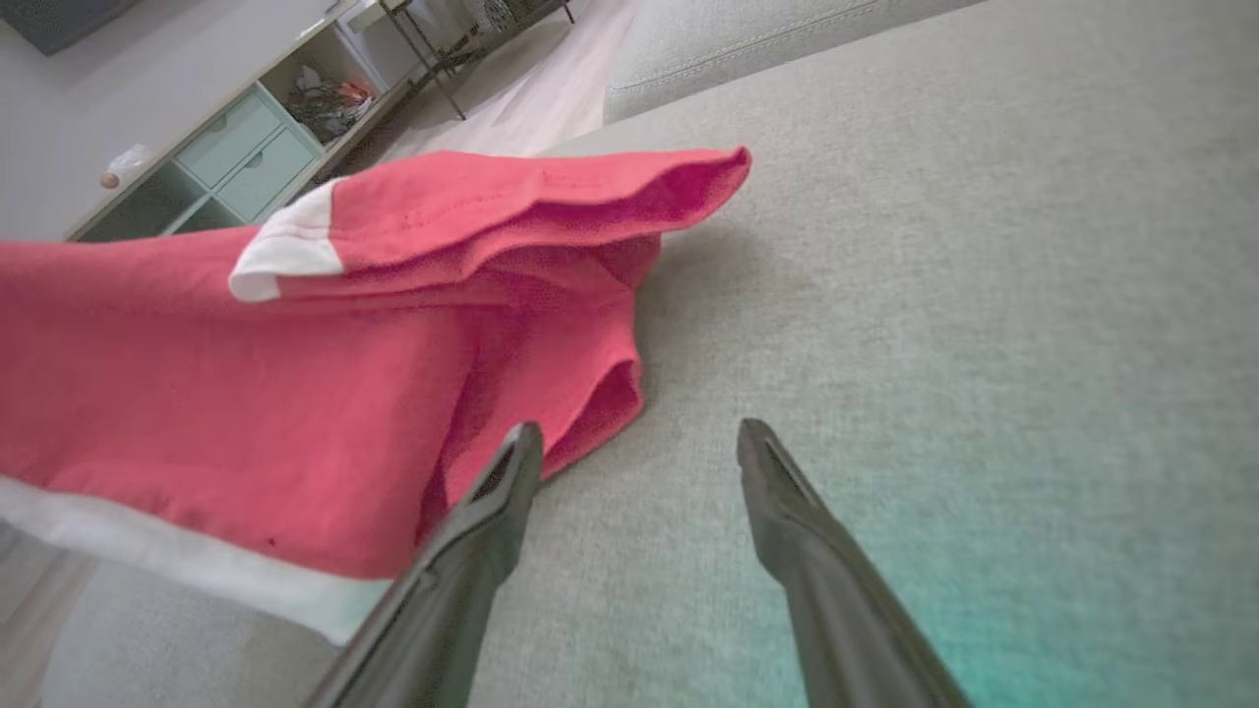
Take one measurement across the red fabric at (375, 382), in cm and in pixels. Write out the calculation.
Physical size ≈ 12.2 cm
Opposite edges: (373, 169), (377, 576)
Size in pixels = √((377 - 373)² + (576 - 169)²) = 407 px
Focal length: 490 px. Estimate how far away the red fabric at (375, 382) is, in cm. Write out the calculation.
Depth = focal length × physical size / size in pixels = 490 × 12.2 / 407 = 14.7 cm
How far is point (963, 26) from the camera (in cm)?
22.2
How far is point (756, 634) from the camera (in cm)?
11.4
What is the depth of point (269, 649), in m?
0.187
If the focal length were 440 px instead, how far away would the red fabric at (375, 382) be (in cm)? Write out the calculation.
Depth = focal length × physical size / size in pixels = 440 × 12.2 / 407 = 13.2 cm
